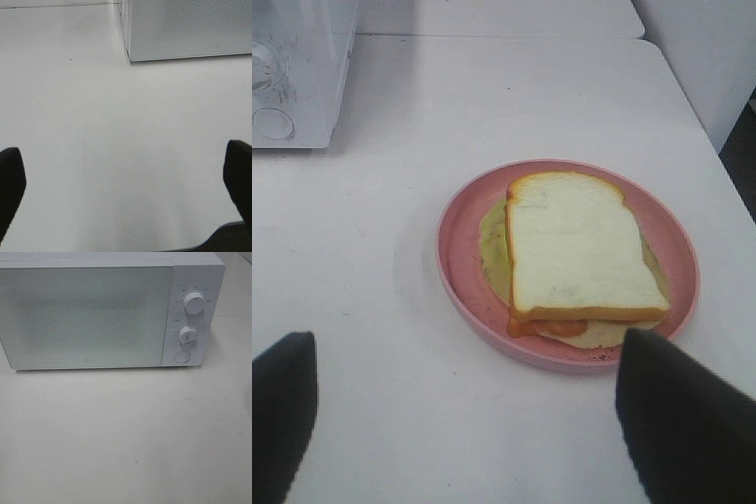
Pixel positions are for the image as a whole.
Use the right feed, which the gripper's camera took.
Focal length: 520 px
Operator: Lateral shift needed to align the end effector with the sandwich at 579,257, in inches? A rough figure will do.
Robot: Centering the tool tip on the sandwich at 579,257 calls for a sideways translation of 3 inches to the right.
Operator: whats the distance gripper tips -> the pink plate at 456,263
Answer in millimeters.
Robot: Right now, the pink plate at 456,263 is 320 millimeters from the gripper tips.
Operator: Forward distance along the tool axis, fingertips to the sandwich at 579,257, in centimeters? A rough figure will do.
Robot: In the gripper's forward direction, the gap from the tips to the sandwich at 579,257 measures 26 centimeters.
